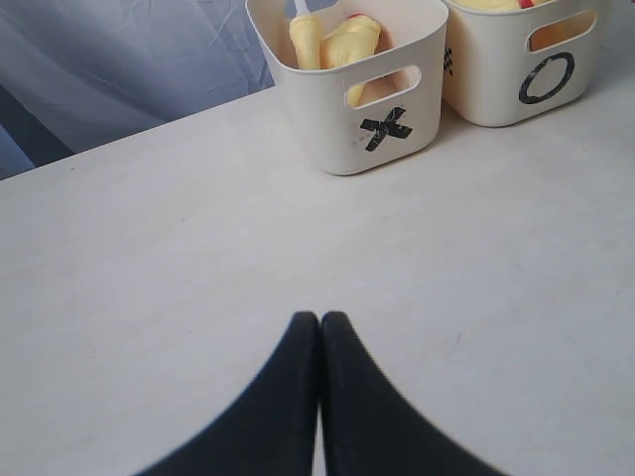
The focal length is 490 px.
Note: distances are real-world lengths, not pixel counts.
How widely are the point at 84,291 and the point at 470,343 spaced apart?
15.11 inches

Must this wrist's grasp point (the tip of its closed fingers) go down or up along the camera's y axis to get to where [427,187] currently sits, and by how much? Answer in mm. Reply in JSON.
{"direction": "up", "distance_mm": 61}

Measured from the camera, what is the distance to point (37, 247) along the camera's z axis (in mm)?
576

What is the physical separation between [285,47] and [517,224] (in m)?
0.36

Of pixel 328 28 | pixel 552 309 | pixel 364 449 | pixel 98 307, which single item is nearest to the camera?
pixel 364 449

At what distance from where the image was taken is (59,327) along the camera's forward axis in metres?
0.49

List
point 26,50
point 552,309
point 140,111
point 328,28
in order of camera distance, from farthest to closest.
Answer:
point 140,111 → point 26,50 → point 328,28 → point 552,309

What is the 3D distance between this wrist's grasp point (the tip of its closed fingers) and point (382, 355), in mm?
295

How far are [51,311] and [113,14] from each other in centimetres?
49.2

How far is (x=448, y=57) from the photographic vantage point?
1.756 ft

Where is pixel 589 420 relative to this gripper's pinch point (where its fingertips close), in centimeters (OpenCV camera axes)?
(18.5, 10.9, 21.8)

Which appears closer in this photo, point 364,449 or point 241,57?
point 364,449

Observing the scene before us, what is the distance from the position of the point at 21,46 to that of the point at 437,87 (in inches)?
27.96

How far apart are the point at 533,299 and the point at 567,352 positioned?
4.9cm

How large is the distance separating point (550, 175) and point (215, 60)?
1.899 ft

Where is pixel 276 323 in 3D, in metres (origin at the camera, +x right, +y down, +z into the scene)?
(-0.036, 0.097, 0.439)

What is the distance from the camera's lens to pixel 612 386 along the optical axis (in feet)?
1.15

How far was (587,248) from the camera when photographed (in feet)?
1.42

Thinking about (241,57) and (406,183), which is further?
(241,57)

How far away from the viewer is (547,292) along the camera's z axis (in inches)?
16.13

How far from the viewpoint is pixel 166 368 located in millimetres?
430

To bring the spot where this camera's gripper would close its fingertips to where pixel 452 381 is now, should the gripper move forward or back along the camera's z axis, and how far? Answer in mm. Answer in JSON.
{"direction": "forward", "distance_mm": 254}

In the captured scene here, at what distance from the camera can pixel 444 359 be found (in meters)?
0.39

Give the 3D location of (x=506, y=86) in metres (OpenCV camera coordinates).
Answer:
(0.199, -0.135, 0.515)

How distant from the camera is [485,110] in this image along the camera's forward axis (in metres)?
0.55

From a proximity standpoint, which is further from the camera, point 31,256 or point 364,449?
point 31,256

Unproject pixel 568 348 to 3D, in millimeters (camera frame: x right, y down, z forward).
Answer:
(191, 101, 375)
